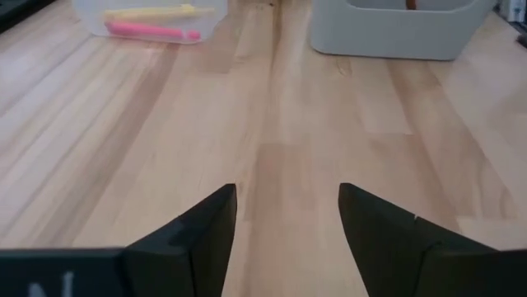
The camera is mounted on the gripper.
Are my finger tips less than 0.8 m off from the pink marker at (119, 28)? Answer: yes
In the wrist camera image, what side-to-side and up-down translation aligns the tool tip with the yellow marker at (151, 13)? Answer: To point right at the yellow marker at (151, 13), I need to shift 0.155 m left and 0.104 m up.
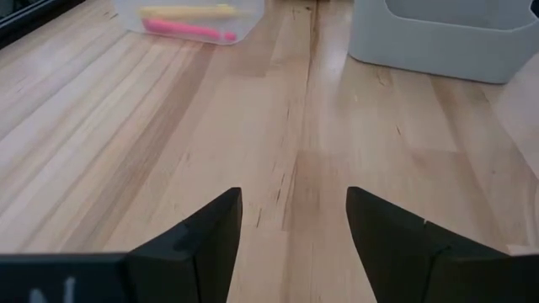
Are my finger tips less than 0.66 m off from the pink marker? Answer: yes
